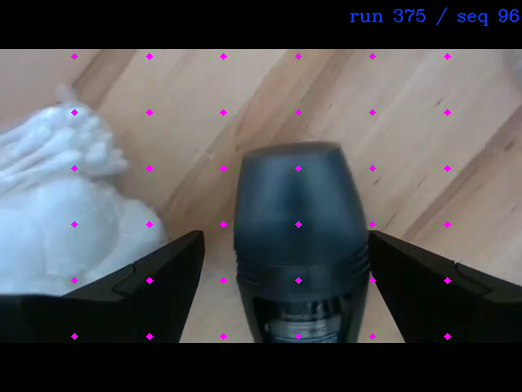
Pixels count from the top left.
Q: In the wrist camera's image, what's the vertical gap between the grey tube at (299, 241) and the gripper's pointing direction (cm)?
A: up 1.7 cm
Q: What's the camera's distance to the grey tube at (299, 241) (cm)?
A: approximately 7.9 cm
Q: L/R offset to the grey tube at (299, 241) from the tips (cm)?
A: right 0.1 cm
